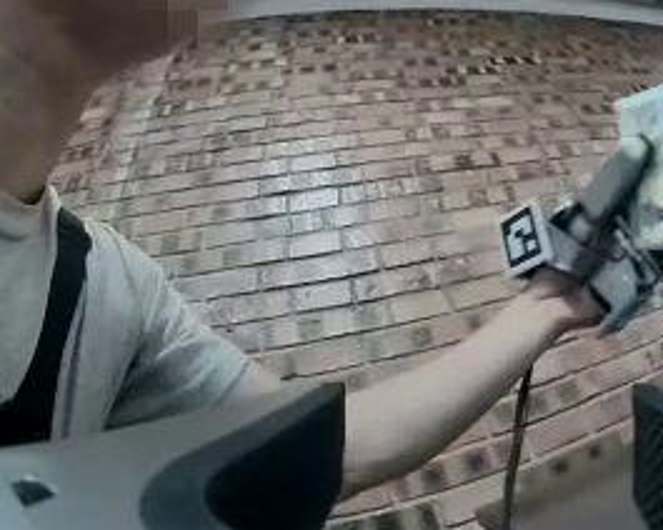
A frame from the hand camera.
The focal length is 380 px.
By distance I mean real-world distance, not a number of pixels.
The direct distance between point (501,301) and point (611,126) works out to 68 cm.
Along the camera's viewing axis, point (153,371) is 31 cm out.
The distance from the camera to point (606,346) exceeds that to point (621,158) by 41 cm.
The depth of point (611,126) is 83 cm.
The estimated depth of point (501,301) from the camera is 69 cm.
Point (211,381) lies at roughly 32 cm from the camera.
